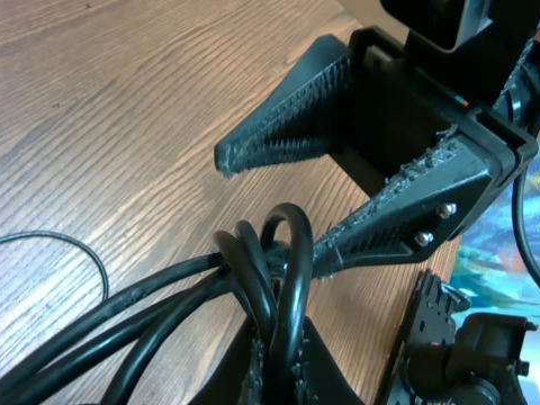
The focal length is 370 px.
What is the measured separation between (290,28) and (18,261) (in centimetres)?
52.6

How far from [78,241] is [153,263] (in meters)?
0.073

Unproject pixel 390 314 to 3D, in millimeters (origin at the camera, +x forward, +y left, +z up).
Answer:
(485, -163, -151)

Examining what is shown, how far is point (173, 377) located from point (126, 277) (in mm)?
106

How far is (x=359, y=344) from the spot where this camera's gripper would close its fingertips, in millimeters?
394

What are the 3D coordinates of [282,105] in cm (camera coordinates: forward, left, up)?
(15.8, -0.6, 4.2)

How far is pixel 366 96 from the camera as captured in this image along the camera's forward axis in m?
0.174

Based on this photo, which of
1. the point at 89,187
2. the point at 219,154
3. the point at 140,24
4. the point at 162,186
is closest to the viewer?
the point at 219,154

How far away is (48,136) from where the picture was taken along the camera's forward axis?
0.384 m

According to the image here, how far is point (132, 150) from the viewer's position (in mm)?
417

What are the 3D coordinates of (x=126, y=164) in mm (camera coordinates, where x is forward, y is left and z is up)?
(408, 157, 41)

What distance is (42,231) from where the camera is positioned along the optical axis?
1.142 feet

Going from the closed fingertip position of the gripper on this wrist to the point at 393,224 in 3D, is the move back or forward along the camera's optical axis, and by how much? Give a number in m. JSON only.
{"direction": "forward", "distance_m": 0.035}

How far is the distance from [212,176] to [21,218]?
0.196m

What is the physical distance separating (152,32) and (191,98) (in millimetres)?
110

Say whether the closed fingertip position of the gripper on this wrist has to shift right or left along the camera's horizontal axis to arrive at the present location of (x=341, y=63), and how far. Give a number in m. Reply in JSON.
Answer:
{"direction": "right", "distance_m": 0.029}

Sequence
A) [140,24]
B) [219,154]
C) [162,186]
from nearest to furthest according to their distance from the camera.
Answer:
[219,154], [162,186], [140,24]

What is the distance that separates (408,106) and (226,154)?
0.263 ft

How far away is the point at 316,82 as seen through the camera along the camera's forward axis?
161mm

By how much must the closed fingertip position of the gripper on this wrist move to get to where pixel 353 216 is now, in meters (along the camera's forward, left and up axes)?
(0.033, -0.027, 0.029)

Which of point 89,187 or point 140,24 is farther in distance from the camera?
point 140,24

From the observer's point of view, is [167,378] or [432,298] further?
[432,298]

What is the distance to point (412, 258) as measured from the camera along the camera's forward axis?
159 mm

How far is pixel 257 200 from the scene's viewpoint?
1.518 ft

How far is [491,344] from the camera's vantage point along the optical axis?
336mm

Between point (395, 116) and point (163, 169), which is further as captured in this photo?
point (163, 169)

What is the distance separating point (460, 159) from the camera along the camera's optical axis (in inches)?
5.05
